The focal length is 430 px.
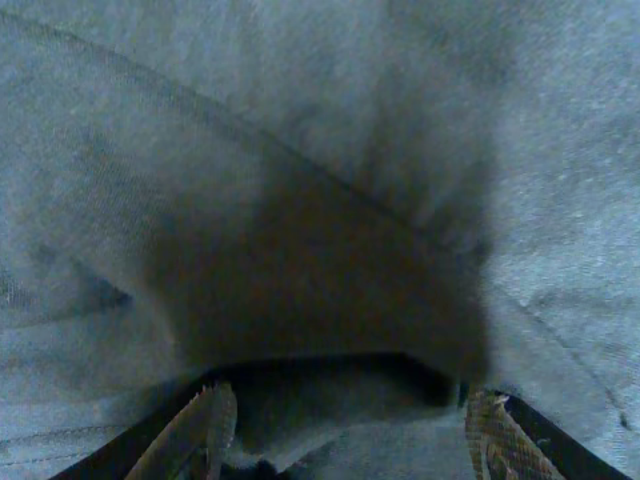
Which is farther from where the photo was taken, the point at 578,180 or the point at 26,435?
the point at 26,435

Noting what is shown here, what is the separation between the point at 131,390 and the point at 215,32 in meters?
0.090

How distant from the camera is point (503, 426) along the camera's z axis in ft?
0.242

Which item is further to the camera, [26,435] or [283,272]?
[26,435]

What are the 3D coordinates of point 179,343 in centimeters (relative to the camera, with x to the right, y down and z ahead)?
(-3.3, 2.5, 10.6)

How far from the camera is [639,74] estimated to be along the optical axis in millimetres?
83

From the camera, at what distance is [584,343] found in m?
0.094

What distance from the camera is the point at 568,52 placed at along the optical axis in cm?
8.4

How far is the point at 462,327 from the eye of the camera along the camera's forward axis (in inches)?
3.79

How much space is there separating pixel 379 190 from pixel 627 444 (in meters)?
0.085

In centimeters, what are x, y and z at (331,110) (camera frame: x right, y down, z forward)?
(0.3, -2.9, 9.8)

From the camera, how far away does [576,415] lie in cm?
9.6

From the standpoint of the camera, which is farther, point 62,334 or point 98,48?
point 62,334

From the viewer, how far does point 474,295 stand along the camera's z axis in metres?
0.095

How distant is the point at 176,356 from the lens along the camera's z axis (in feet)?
0.352

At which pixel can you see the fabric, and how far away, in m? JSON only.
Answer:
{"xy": [363, 174], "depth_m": 0.100}

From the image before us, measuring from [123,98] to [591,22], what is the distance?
100 millimetres

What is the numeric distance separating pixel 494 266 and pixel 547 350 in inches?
0.91
